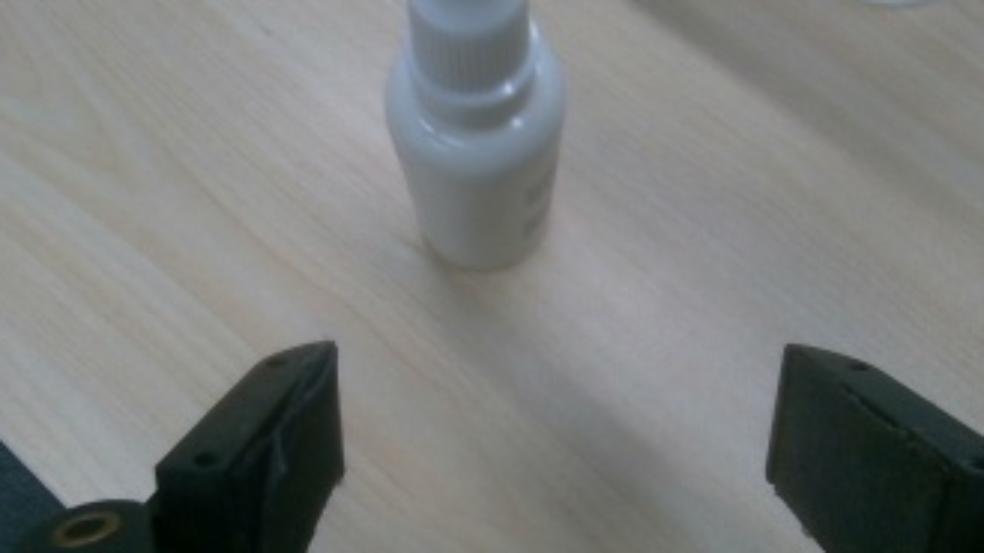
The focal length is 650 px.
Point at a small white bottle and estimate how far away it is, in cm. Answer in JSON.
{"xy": [477, 91], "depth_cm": 9.7}
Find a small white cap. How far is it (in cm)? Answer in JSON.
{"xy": [468, 13], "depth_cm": 8.5}
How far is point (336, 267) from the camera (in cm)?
15.2
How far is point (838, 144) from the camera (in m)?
0.153
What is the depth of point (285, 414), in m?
0.079
